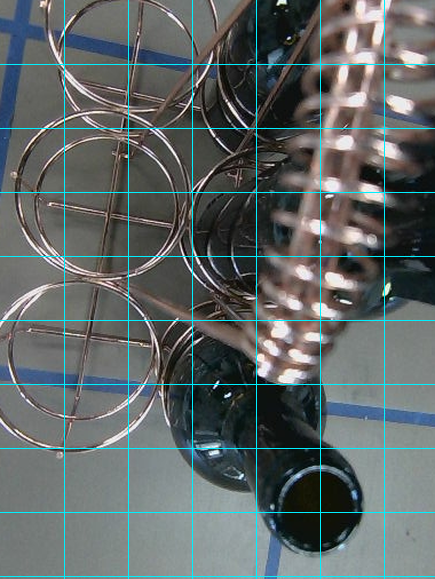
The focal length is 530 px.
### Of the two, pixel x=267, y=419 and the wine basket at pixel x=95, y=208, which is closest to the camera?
pixel x=267, y=419

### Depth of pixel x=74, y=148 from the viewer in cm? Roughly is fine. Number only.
37

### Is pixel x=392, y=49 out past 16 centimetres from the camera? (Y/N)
N

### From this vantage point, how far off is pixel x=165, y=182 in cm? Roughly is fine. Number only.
38

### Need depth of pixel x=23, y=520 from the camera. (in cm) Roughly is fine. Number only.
38

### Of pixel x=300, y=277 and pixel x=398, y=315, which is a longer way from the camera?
pixel x=398, y=315

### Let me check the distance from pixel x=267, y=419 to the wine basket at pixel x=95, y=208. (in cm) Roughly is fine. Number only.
24

